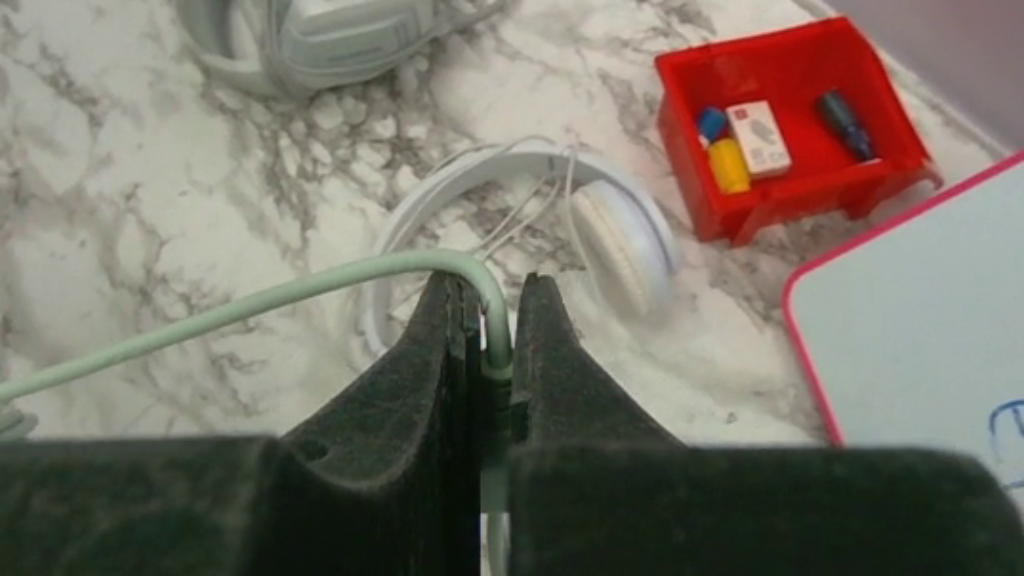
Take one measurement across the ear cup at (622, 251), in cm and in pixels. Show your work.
Actual size ≈ 8.8 cm
Endpoints: (591, 184), (652, 313)
Apparent size = sqrt((652 - 591)^2 + (313 - 184)^2) = 143 px
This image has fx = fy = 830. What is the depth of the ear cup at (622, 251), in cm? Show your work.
Distance = focal length * actual size / apparent size = 830 * 8.8 / 143 = 51.1 cm
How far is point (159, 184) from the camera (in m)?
0.598
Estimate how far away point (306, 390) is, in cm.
53.3
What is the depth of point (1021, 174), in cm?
44.3
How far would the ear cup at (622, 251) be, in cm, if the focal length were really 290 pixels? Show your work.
Distance = focal length * actual size / apparent size = 290 * 8.8 / 143 = 17.8 cm
